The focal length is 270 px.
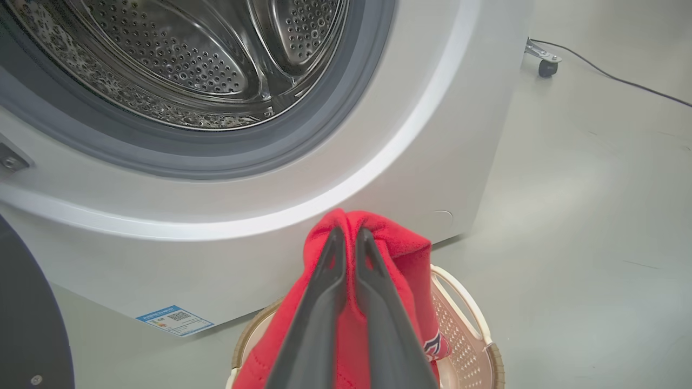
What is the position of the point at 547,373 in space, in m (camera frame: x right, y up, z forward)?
(0.330, -0.272, 0.417)

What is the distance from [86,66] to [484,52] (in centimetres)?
37.1

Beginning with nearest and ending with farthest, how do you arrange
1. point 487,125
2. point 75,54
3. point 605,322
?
point 75,54 < point 487,125 < point 605,322

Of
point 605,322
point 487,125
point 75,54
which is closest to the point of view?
point 75,54

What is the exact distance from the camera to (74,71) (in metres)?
0.209

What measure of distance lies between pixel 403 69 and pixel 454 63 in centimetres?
5.2

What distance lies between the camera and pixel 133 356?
0.421 meters

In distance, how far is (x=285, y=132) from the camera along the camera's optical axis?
0.297 meters

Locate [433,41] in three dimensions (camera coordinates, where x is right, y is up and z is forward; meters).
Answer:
(0.087, 0.166, 0.258)

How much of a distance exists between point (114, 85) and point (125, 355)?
0.430 m

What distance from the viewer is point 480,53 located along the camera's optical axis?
261 mm

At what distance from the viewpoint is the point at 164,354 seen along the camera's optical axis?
1.396ft

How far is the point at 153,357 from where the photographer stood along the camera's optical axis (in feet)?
1.383

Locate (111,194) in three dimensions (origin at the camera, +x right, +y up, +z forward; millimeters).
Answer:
(-251, 14, 275)

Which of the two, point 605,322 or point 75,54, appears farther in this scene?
point 605,322

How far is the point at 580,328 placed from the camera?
1.513 ft

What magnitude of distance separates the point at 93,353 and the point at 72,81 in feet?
1.487

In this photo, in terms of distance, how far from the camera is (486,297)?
0.499 metres

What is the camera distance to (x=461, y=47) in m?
0.255

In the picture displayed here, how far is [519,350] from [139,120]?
0.623 meters

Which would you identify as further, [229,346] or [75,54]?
[229,346]

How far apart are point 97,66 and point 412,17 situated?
0.293 meters
